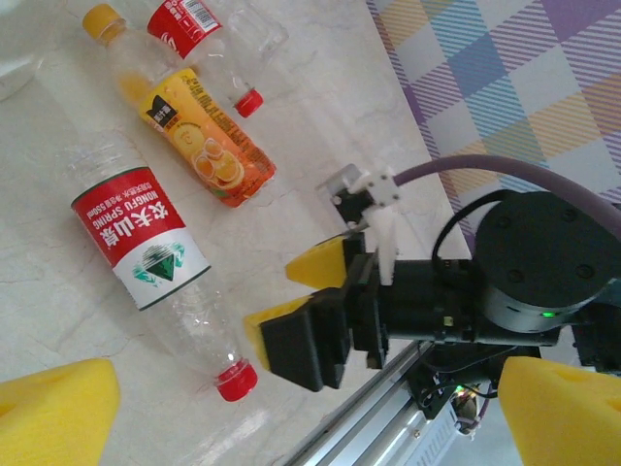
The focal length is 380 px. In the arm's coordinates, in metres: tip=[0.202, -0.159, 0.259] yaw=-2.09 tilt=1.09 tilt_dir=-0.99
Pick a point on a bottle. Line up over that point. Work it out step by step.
Bottle: pixel (169, 97)
Going straight down, the gripper lands at: (74, 405)
Error right in the image ≈ 0.005 m
Error up in the image ≈ 0.237 m
Image right, in the arm's axes = (cos(yaw), sin(yaw)) = (cos(-2.09), sin(-2.09)) = (-0.496, -0.868)
Image up, in the arm's axes = (-sin(yaw), cos(yaw)) = (0.868, -0.496)
Move = error right × image right + error up × image up = 0.005 × (-0.496, -0.868) + 0.237 × (0.868, -0.496) = (0.203, -0.122) m
Target = tip + move = (0.202, -0.159) + (0.203, -0.122) = (0.405, -0.281) m
Distance to move = √(0.203² + (-0.122)²) = 0.237 m
Lined up already (within 0.02 m)? 0.237 ≥ 0.02, so no
